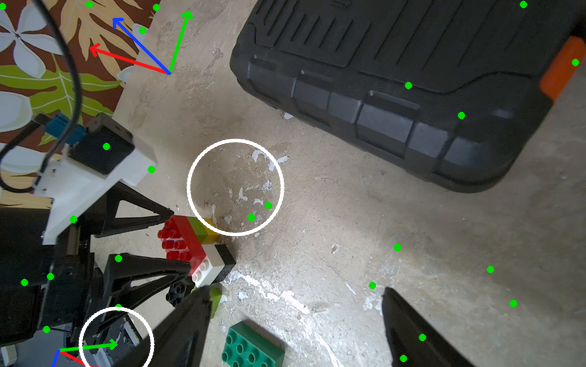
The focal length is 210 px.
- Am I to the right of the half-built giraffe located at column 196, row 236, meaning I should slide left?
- yes
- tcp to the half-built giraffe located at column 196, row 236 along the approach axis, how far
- 0.137 m
